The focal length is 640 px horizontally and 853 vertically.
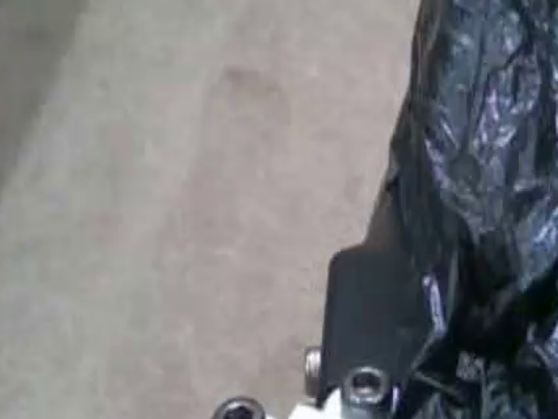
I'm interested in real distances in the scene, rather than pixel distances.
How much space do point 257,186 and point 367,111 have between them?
11.0 centimetres

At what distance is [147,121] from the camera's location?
0.571 m

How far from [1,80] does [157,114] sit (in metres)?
0.141

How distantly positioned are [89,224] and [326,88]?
0.215 m

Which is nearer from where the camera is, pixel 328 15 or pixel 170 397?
pixel 170 397

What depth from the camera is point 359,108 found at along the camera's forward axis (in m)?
0.563

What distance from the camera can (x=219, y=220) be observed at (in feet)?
1.724

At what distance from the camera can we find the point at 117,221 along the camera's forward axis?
531mm

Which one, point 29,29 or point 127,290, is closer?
point 127,290

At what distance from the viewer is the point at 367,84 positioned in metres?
0.573

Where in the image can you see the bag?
(519, 77)

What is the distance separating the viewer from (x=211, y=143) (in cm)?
55.7

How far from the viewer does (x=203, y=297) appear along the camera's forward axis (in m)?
0.498

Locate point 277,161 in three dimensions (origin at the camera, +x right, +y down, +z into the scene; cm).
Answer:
(0.0, -3.0, 54.4)

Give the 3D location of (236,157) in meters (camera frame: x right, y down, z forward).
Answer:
(-0.034, -0.032, 0.550)

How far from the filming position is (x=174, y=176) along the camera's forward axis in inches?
21.51

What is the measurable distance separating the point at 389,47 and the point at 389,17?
2.9 cm
